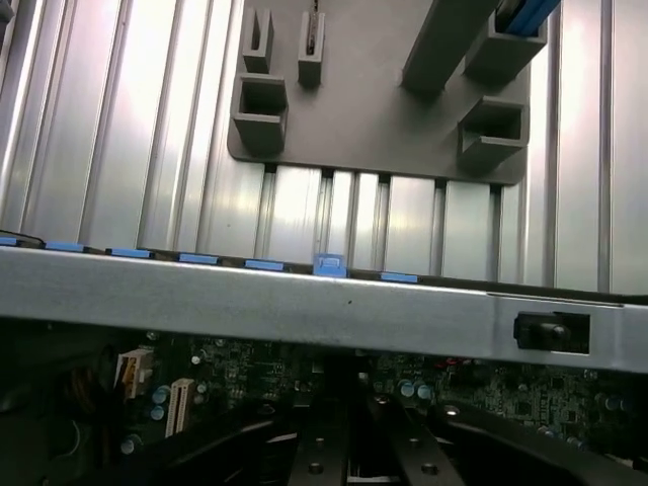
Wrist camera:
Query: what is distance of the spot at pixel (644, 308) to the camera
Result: The spot at pixel (644, 308) lies at roughly 4.0 in from the camera.
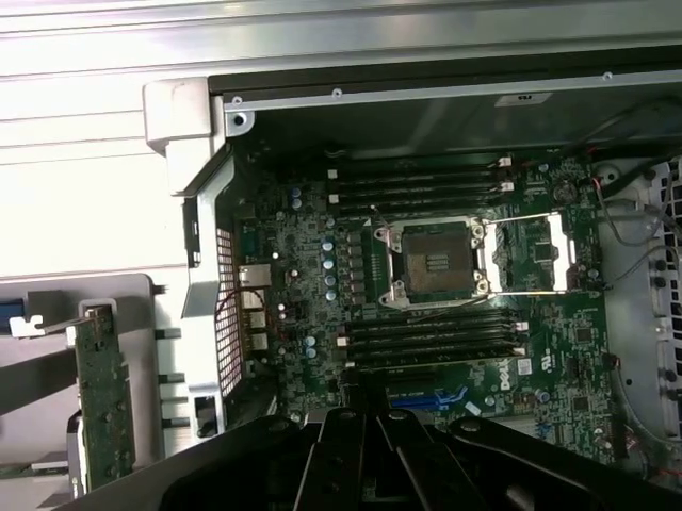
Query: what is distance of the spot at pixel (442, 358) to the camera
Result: The spot at pixel (442, 358) lies at roughly 13.6 in from the camera.
